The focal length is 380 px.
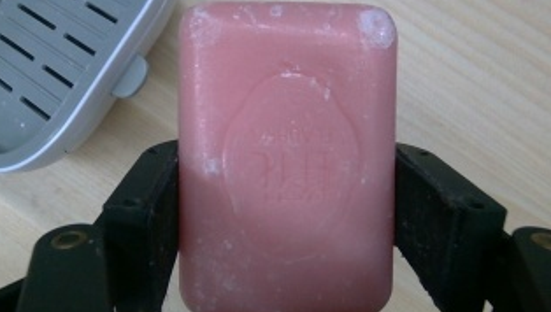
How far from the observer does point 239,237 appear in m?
0.083

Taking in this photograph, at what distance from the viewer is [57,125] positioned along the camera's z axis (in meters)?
0.133

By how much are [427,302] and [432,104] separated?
0.347 ft

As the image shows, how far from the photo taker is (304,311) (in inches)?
3.37

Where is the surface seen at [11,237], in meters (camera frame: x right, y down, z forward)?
(-0.137, 0.042, 0.189)

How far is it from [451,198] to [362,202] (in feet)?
0.061

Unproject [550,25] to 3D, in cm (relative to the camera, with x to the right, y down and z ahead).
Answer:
(14.8, -7.1, 21.3)

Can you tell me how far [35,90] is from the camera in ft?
0.539

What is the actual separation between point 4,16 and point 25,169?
0.081 meters

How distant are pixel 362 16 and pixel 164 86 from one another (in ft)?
0.450

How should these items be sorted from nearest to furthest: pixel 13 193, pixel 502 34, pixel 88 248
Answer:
pixel 88 248, pixel 13 193, pixel 502 34

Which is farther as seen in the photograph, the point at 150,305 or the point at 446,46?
the point at 446,46

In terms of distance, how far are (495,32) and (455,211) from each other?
7.12 inches

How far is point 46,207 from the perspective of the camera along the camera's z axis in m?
0.191

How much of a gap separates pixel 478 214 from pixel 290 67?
0.148 feet

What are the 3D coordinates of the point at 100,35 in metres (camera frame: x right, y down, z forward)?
(-0.079, -0.054, 0.165)

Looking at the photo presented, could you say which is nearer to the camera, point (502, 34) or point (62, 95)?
point (62, 95)

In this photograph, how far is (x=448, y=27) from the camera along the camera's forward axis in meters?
0.208

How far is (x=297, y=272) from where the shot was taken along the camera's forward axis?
0.085 m

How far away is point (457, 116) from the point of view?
21.0 cm

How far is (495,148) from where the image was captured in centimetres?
21.2

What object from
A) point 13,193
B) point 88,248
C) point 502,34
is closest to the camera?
point 88,248
